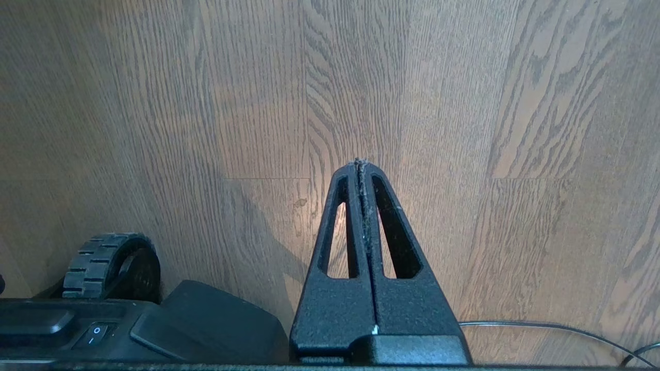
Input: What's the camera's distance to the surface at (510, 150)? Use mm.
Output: 444 mm
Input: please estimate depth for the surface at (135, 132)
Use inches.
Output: 18 in
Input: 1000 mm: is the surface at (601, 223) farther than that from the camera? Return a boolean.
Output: false
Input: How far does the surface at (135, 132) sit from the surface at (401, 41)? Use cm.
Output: 37 cm
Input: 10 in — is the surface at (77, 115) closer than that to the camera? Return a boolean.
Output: false
